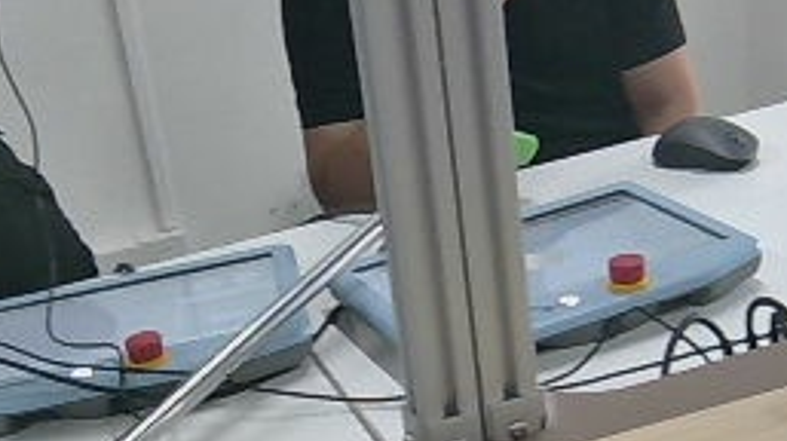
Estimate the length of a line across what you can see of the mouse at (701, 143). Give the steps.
True size ≈ 9.6 cm
Edges: (656, 143), (757, 143)
Size in the image = 757 - 656 = 101 px
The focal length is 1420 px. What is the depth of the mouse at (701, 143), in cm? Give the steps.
Depth = focal length × true size / size in the image = 1420 × 9.6 / 101 = 135.0 cm
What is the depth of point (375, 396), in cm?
103.0
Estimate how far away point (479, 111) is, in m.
0.64
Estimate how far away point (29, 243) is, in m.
1.41
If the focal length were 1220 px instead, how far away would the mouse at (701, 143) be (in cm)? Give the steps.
Depth = focal length × true size / size in the image = 1220 × 9.6 / 101 = 116.0 cm
